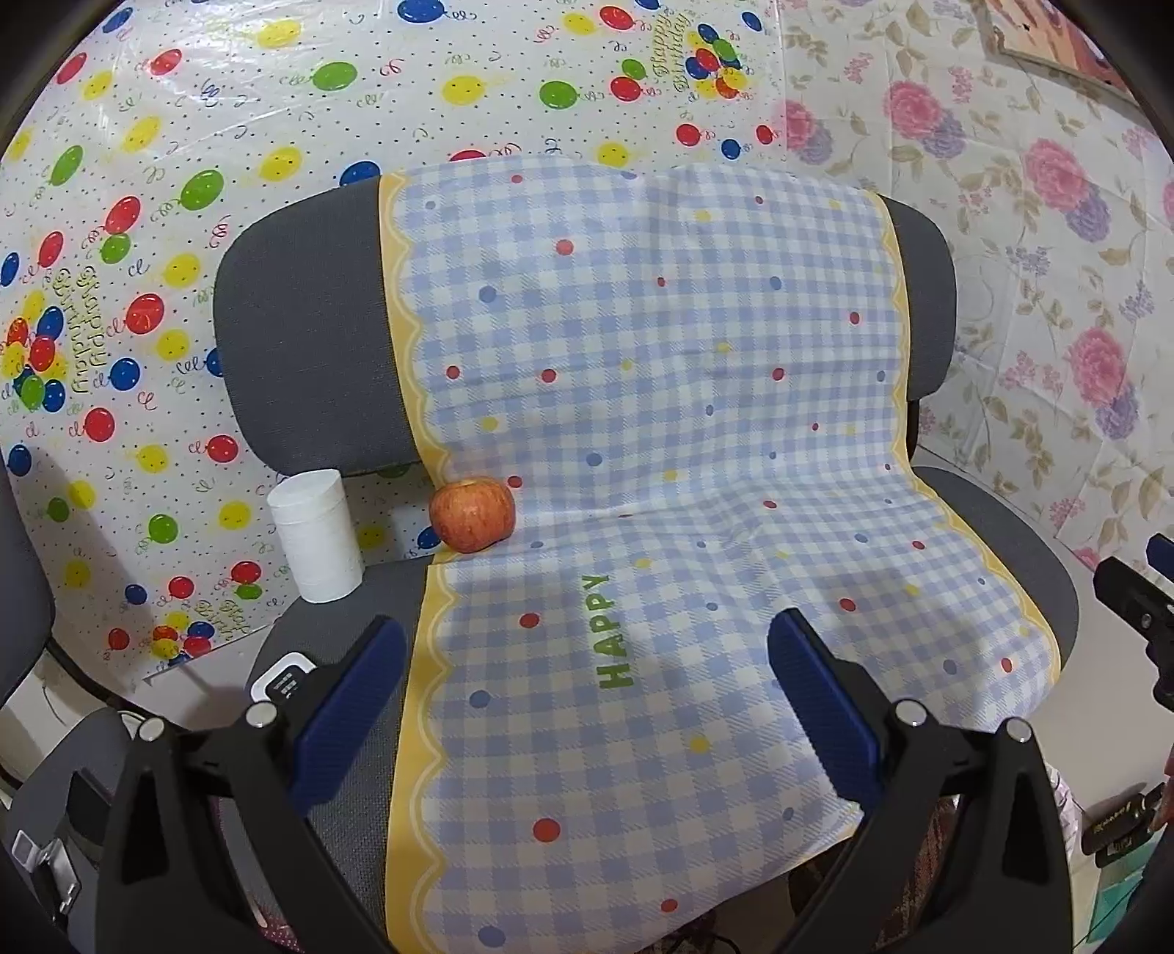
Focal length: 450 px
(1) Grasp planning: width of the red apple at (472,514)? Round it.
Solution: About 0.08 m
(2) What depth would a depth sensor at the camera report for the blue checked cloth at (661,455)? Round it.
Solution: About 0.46 m
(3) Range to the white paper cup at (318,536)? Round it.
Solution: About 0.34 m
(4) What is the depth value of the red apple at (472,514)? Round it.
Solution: About 0.40 m
